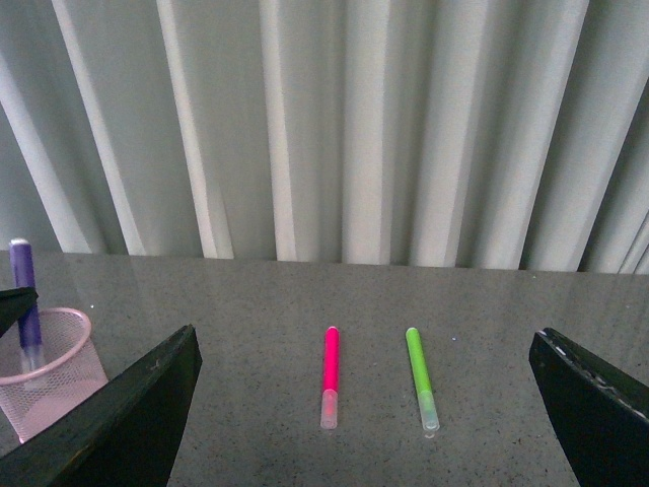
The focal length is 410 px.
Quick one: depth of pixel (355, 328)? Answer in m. roughly 0.508 metres
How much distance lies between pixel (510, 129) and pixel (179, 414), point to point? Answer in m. roughly 0.567 metres
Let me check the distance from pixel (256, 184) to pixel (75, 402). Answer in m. roughly 0.386 metres
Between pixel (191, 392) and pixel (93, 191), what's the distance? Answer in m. roughly 0.668 metres
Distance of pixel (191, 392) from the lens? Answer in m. roughly 0.095 metres
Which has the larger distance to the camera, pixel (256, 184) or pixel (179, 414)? pixel (256, 184)
